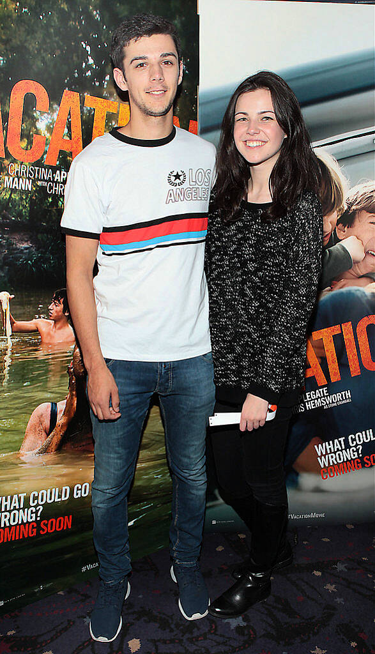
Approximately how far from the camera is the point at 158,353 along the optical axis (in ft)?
5.51

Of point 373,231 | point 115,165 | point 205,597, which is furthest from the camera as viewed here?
point 373,231

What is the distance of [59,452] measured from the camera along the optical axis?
1.94 meters

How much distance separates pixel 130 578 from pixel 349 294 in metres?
1.44

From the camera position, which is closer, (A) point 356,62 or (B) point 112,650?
(B) point 112,650

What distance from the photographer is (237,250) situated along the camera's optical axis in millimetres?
1667

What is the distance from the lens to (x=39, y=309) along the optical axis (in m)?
1.86

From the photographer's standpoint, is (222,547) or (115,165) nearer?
(115,165)

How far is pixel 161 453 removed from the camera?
2158 mm

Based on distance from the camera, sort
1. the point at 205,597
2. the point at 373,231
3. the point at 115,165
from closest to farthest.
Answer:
the point at 115,165
the point at 205,597
the point at 373,231

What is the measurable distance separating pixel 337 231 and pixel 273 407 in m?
0.89

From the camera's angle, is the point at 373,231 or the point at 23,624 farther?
the point at 373,231

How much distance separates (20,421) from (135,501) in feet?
1.93

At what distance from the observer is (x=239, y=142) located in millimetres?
1664

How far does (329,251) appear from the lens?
223 cm

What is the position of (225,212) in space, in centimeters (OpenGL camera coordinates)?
(12, 36, -170)

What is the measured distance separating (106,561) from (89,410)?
52 cm

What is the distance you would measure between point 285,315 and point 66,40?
1.13 meters

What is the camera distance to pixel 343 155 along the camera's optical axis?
7.13ft

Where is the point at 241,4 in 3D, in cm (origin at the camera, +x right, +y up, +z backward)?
(20, 121, -203)

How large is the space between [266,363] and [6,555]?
1115 millimetres

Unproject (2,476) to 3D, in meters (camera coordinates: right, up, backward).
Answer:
(-0.62, -0.50, -1.83)

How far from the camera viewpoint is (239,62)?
2.05 meters
